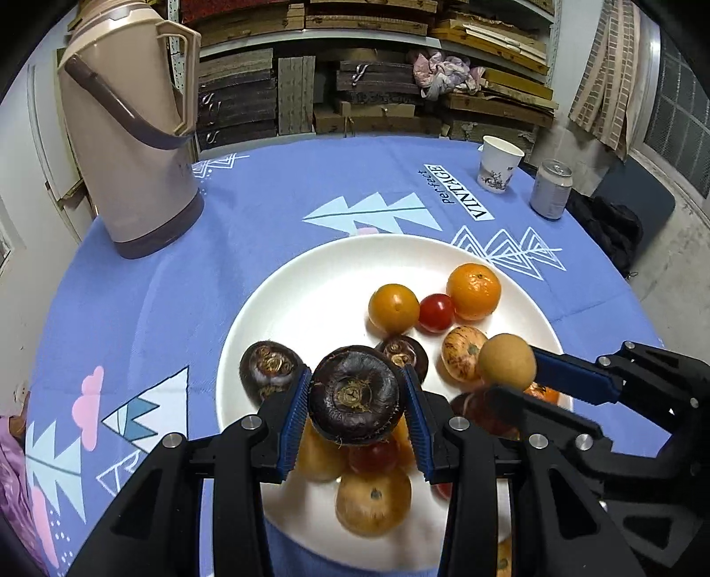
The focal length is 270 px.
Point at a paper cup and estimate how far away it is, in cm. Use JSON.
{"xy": [501, 157], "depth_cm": 33.8}
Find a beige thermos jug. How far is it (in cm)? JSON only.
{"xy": [154, 127], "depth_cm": 17.6}
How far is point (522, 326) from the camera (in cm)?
20.8
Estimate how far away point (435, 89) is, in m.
0.889
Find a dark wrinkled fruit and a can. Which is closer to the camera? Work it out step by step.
Dark wrinkled fruit: at (356, 387), depth: about 10.5 cm
Can: at (553, 181), depth: about 30.7 cm
Comparison: 10.5 < 30.7
Closer to the camera: dark wrinkled fruit
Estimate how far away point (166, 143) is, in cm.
20.7
